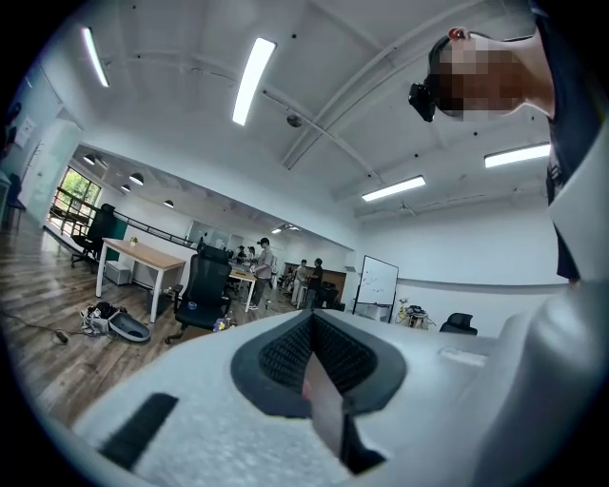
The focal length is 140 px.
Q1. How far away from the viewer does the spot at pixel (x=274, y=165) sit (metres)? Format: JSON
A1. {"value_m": 3.05}

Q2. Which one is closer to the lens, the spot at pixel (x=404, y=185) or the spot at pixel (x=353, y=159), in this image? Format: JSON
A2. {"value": "spot at pixel (x=404, y=185)"}

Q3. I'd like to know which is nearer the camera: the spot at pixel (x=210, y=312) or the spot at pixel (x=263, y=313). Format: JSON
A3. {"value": "spot at pixel (x=210, y=312)"}

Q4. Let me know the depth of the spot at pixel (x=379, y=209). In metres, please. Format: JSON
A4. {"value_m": 3.58}

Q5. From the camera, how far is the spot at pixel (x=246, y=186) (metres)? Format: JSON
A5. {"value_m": 2.70}

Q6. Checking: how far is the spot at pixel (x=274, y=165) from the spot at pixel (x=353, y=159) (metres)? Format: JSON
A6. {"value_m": 1.75}

